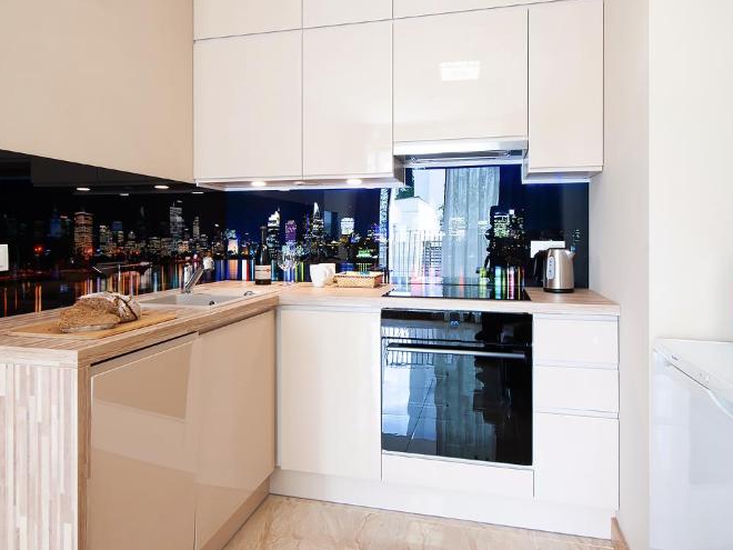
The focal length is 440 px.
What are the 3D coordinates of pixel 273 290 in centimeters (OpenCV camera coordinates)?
(-47, 8, 238)

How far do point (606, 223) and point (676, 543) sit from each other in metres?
1.27

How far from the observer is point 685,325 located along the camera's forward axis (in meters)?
1.34

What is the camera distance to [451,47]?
2.09m

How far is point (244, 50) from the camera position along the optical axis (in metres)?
2.43

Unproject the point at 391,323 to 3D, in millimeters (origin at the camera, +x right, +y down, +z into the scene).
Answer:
(129, 221, 2022)

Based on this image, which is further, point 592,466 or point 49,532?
point 592,466

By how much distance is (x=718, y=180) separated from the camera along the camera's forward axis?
129cm

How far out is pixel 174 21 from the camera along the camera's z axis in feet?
7.72

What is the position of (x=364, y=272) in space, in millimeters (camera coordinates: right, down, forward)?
(9, -18, 2655)

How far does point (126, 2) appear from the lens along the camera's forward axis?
205cm

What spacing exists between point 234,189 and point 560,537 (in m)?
2.51

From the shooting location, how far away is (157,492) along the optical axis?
147 cm

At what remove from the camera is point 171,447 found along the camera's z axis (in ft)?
4.97

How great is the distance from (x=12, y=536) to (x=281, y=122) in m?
1.94

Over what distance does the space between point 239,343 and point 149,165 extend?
1.03 m

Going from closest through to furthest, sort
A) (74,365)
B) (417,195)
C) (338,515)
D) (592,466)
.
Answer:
(74,365) → (592,466) → (338,515) → (417,195)

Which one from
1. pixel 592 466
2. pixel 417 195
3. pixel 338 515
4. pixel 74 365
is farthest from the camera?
pixel 417 195

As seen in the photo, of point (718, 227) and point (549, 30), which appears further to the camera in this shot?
point (549, 30)

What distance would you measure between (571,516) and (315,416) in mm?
1228

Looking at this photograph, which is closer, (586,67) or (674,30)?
(674,30)

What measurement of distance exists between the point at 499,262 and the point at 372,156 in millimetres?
934

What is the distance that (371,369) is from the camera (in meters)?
2.06
